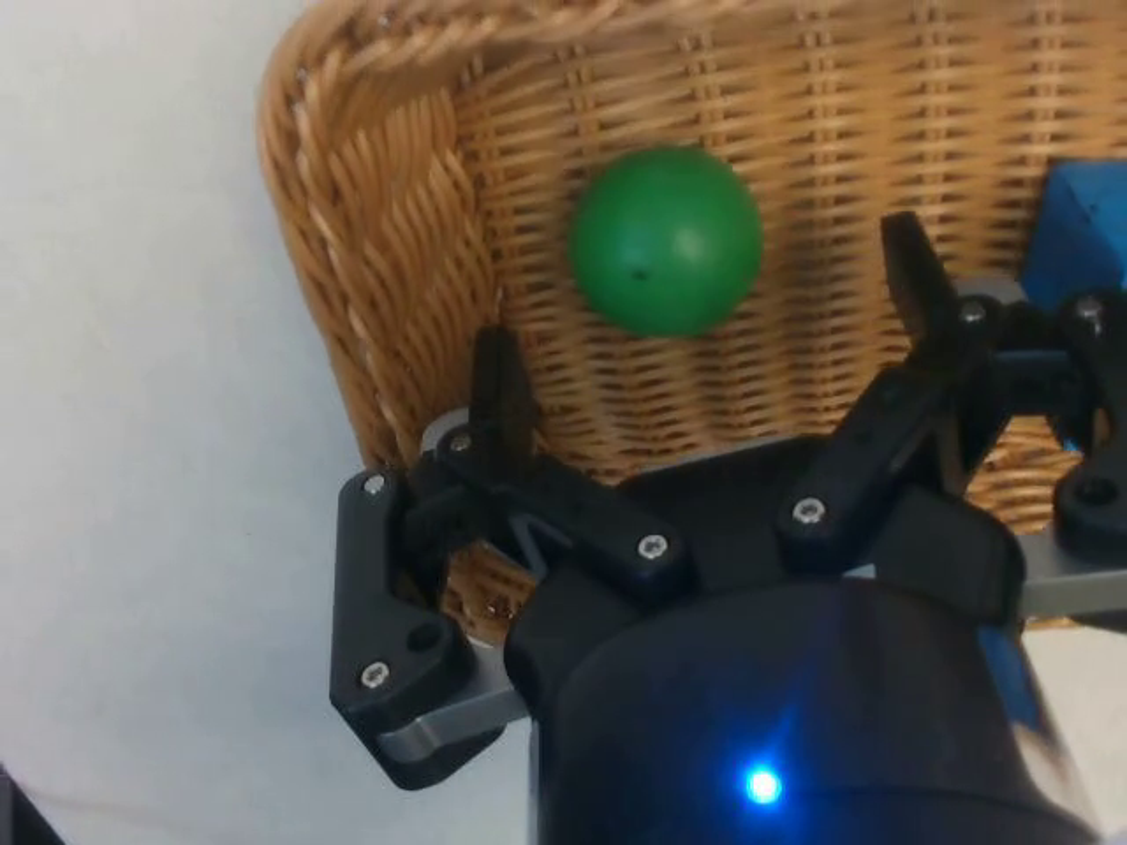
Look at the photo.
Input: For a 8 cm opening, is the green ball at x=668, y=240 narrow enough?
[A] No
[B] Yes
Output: B
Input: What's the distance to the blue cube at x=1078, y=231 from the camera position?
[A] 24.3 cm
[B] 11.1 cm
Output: A
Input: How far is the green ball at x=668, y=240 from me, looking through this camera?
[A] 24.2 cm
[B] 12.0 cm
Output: A
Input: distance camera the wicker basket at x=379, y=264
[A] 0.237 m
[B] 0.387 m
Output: A
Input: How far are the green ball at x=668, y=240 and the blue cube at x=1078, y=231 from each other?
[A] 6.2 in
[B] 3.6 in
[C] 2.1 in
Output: B
